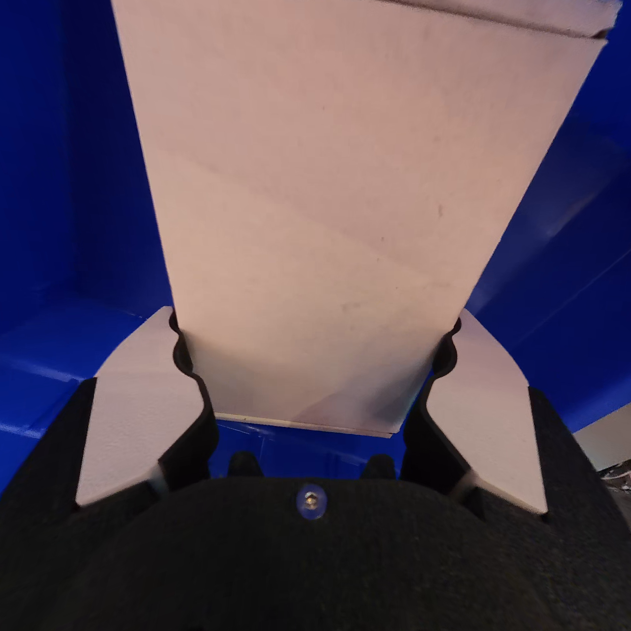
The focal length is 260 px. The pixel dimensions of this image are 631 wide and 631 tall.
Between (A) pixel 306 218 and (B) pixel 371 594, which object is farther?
(A) pixel 306 218

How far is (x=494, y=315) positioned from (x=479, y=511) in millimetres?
134

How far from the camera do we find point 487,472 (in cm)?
5.8

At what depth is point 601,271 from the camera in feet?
0.45

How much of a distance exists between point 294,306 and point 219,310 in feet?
0.09

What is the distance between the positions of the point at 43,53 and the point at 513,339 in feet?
0.83

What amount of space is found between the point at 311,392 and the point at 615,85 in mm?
148

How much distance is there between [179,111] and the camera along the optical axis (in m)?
0.06

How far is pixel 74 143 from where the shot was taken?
116 millimetres

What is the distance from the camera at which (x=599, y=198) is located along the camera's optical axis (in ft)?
0.39

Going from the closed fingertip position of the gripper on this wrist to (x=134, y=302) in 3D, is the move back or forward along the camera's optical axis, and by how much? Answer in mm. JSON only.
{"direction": "forward", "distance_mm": 18}

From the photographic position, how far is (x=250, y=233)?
0.263 ft

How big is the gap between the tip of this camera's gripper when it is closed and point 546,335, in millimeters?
138

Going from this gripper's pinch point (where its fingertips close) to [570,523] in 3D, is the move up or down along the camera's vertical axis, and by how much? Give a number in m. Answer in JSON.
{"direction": "down", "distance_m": 0.048}

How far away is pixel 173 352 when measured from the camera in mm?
89

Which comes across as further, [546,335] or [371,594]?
[546,335]

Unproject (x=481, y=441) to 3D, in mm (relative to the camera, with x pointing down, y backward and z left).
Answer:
(30, -64, -40)

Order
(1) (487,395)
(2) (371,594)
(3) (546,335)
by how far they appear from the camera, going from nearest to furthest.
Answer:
(2) (371,594) < (1) (487,395) < (3) (546,335)

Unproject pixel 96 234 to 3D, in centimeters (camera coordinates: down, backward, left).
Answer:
(-4.3, -13.9, 11.5)

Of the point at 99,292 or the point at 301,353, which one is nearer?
the point at 301,353

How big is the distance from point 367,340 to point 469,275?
1.62 inches

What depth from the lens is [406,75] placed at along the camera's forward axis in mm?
58

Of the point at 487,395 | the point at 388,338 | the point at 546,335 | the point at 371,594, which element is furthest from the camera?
the point at 546,335

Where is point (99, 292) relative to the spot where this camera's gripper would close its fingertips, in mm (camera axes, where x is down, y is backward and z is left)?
(-6, -14, 128)

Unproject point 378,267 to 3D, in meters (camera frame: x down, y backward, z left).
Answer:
(-0.015, -0.086, -0.020)

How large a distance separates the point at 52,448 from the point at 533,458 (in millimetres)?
110

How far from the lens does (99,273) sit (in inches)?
5.97
